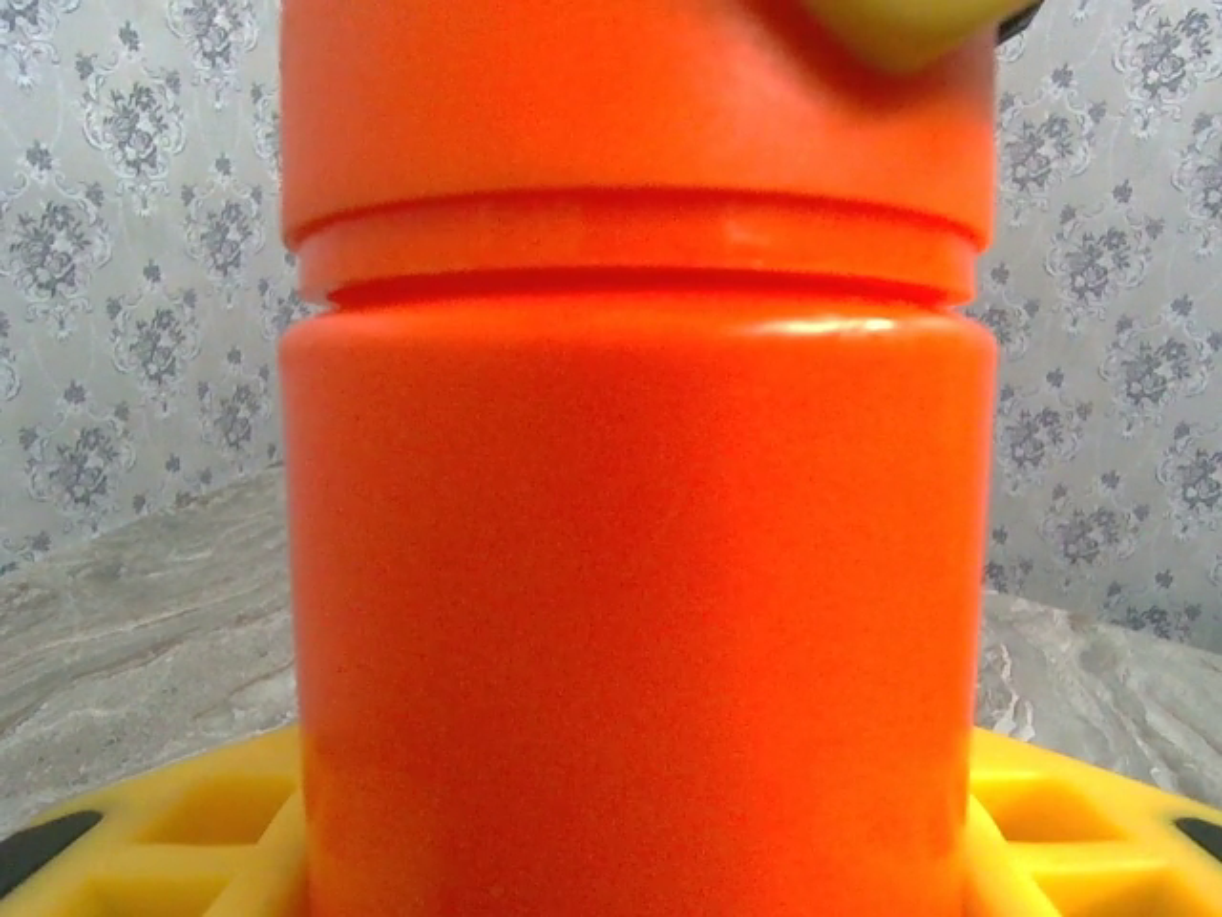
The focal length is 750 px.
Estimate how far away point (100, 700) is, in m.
0.33
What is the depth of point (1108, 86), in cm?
48.1
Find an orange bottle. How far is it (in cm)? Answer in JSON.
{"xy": [638, 392], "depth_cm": 4.3}
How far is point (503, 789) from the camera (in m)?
0.05
